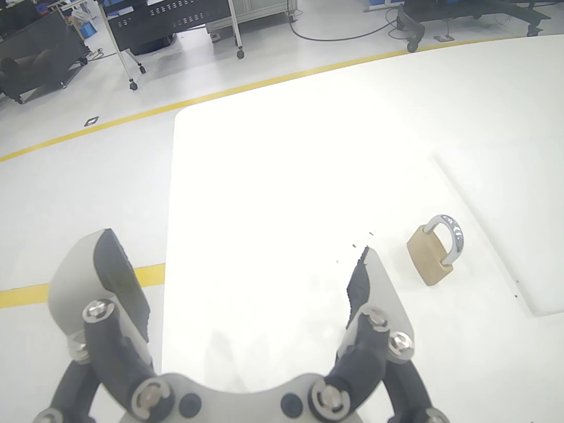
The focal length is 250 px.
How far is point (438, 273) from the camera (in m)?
0.20
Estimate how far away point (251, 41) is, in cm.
235.3
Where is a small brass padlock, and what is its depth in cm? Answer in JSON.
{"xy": [431, 261], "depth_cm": 20.1}
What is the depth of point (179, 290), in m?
0.26
